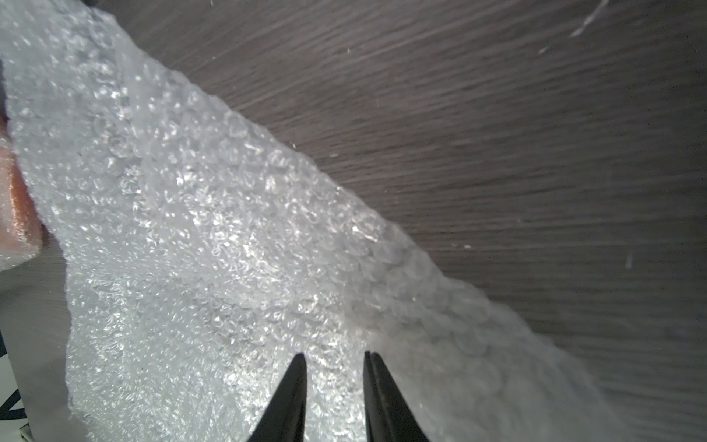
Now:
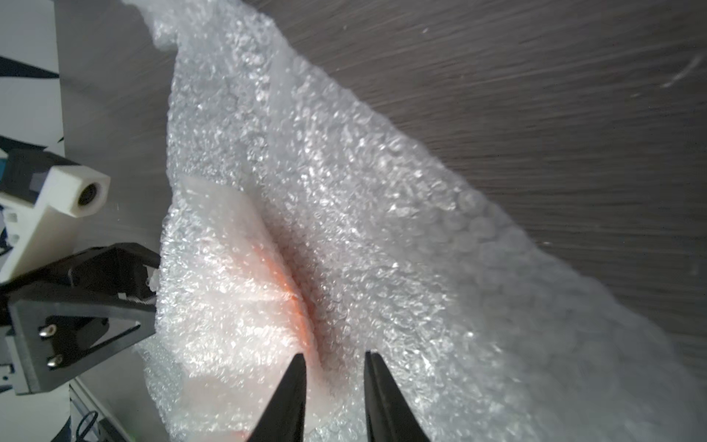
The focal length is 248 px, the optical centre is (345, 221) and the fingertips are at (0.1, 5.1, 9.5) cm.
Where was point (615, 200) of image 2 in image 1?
[533, 189]
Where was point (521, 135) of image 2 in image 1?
[422, 120]
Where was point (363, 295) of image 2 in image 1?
[287, 336]
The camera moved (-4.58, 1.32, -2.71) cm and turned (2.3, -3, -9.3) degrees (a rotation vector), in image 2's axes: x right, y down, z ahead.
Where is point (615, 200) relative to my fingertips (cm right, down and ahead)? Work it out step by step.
Same point in image 1: (533, 189)
Lens distortion: small
Corrected for the turn = (533, 189) rotated by (-2.3, 3, 9.3) degrees = (556, 231)
Disparity in x = 556 − 615 = -59 px
Pixels from centre = 556 − 345 = 211 px
Depth = (focal length × move right − pixels from centre × move ahead) ÷ disparity = (248 × (-4.58) − 211 × (-2.71)) ÷ (-59) = (-1135.84 − (-571.81)) ÷ (-59) = -564.03 ÷ (-59) = 9.6 cm
Right of the camera = (x − centre x) × depth ÷ focal length = (615 − 345) × 9.6 ÷ 248 = 10.5 cm
Down from the camera = (y − centre y) × depth ÷ focal length = (200 − 221) × 9.6 ÷ 248 = -0.8 cm
Offset = (right, down, depth) − fingertips = (10.5, -0.8, 9.6) − (0.1, 5.1, 9.5) = (10.4, -5.9, 0.1) cm
Between the fingers? no
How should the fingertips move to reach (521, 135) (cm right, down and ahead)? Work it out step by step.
Same point in image 1: (422, 120)
Lens distortion: small
Corrected for the turn = (422, 120) rotated by (-2.3, 3, 9.3) degrees = (450, 144)
Disparity in x = 450 − 521 = -71 px
Pixels from centre = 450 − 345 = 105 px
Depth = (focal length × move right − pixels from centre × move ahead) ÷ disparity = (248 × (-4.58) − 105 × (-2.71)) ÷ (-71) = (-1135.84 − (-284.55)) ÷ (-71) = -851.29 ÷ (-71) = 12.0 cm
Right of the camera ≈ 8.6 cm
Down from the camera ≈ -3.9 cm
Offset = (right, down, depth) − fingertips = (8.6, -3.9, 12.0) − (0.1, 5.1, 9.5) = (8.5, -9.0, 2.5) cm
Between the fingers? no
